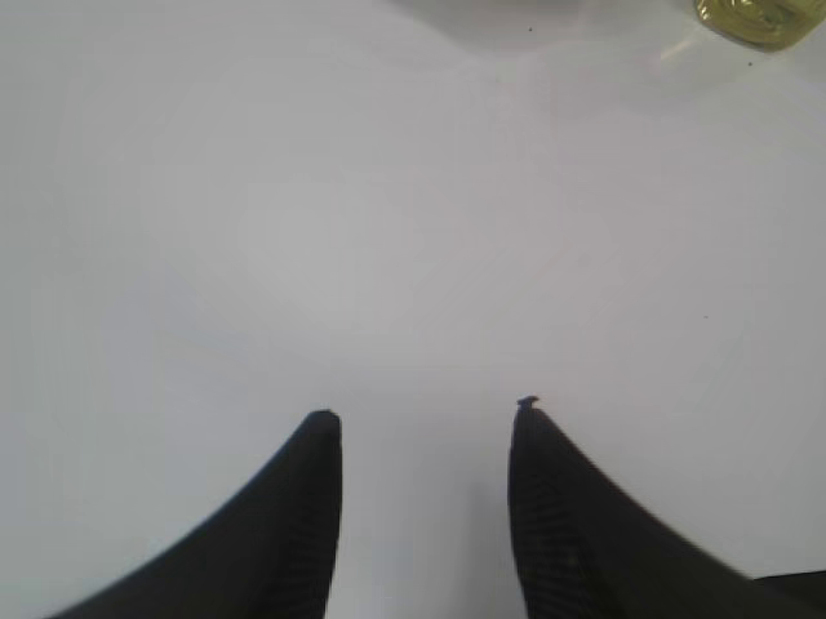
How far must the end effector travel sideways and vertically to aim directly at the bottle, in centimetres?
17.4 centimetres to the right, 8.1 centimetres up
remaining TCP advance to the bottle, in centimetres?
24.7 centimetres
